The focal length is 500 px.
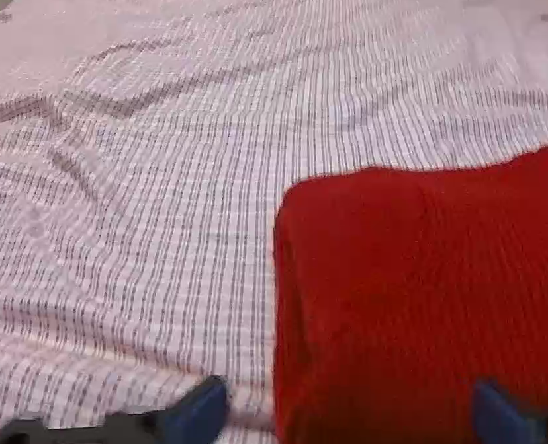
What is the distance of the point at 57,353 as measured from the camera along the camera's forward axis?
244 millimetres

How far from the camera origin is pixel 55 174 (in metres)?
0.409

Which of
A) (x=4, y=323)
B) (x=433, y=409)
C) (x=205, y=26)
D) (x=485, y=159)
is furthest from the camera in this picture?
(x=205, y=26)

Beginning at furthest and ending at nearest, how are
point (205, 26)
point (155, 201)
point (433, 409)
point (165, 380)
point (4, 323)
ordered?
point (205, 26) → point (155, 201) → point (4, 323) → point (165, 380) → point (433, 409)

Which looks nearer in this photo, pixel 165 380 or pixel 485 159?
pixel 165 380

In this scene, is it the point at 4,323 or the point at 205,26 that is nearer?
the point at 4,323

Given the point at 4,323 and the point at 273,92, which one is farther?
the point at 273,92

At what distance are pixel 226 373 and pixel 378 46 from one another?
57.5 cm

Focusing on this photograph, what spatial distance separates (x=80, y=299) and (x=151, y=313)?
0.046 meters

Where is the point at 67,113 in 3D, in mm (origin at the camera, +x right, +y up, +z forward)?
(-210, 112, 464)

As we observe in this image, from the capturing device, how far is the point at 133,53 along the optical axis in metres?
0.631

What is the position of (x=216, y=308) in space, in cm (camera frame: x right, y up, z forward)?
(-3.5, -5.1, 29.2)

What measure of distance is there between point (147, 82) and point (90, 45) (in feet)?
0.652

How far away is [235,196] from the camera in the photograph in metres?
0.384

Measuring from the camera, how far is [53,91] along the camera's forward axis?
0.529 meters

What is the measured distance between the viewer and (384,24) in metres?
0.782

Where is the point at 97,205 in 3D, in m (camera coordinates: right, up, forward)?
(-0.139, 0.015, 0.374)

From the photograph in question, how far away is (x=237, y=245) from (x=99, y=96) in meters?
0.258

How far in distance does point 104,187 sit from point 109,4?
26.27 inches

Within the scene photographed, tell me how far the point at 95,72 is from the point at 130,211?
0.297m

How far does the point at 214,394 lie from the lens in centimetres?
12.4

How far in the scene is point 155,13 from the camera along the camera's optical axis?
809 millimetres

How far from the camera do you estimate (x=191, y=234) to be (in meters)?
0.349
